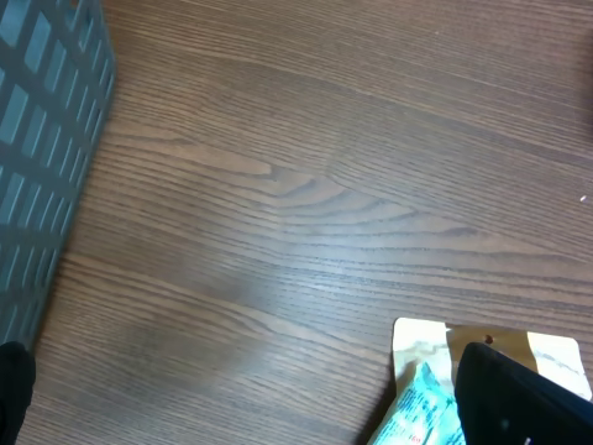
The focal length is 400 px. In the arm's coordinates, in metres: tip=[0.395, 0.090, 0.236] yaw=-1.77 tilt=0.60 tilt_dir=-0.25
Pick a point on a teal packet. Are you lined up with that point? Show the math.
Teal packet: pixel (423, 418)
Going straight down, the gripper lands at: (225, 306)
Offset right in the image ≈ 0.149 m
Offset up in the image ≈ -0.079 m
Image right, in the arm's axes = (cos(yaw), sin(yaw)) = (cos(-1.77), sin(-1.77)) = (-0.198, -0.980)
Image up, in the arm's axes = (-sin(yaw), cos(yaw)) = (0.980, -0.198)
Move = offset right × image right + offset up × image up = 0.149 × (-0.198, -0.980) + (-0.079) × (0.980, -0.198) = (-0.107, -0.130) m
Goal = tip + move = (0.395, 0.090) + (-0.107, -0.130) = (0.288, -0.040) m
Length of the move = √((-0.107)² + (-0.130)²) = 0.168 m
Lined up (within 0.02 m)? 0.168 ≥ 0.02, so no
